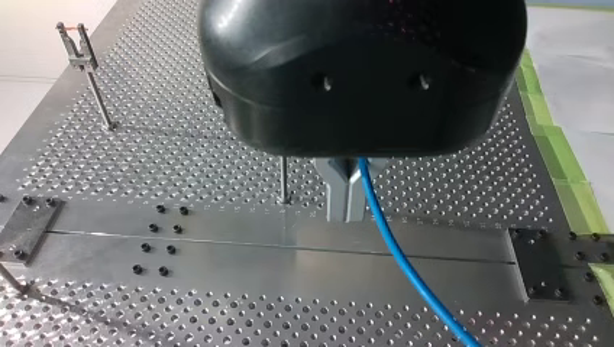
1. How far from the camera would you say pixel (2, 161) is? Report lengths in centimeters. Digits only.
62.4
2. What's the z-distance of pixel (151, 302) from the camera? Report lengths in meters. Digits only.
0.487
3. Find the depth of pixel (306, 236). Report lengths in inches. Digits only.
21.8
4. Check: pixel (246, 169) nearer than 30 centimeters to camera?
no
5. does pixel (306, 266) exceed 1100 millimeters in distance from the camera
no
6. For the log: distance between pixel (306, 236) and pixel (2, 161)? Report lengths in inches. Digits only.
17.7
